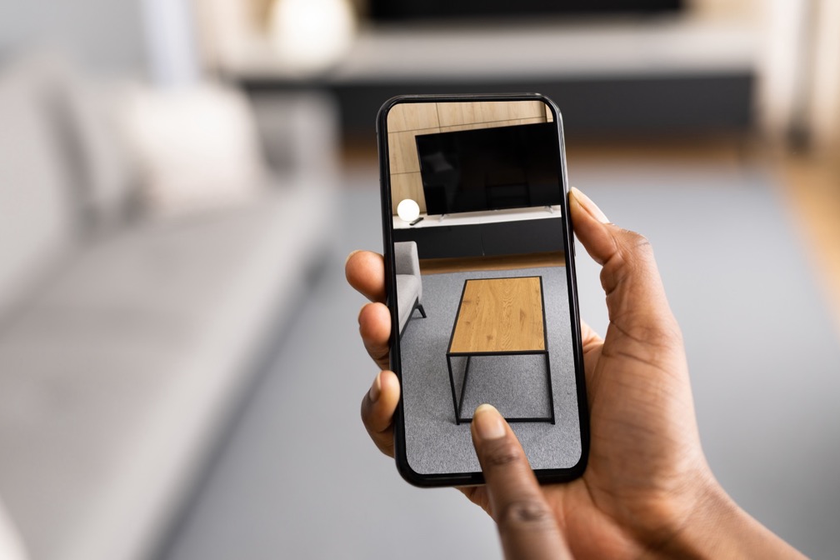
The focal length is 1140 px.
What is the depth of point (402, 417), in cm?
43.7
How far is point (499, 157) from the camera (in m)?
0.43
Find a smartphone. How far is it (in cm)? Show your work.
Position in the image: (479, 282)
Opposite edges: (466, 97), (482, 481)
Size in the image = √((482 − 466)² + (481 − 97)²) = 384 px
Actual size ≈ 14.4 cm
Depth = focal length × actual size ÷ size in the image = 1140 × 14.4 ÷ 384 = 42.8 cm
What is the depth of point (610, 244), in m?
0.42
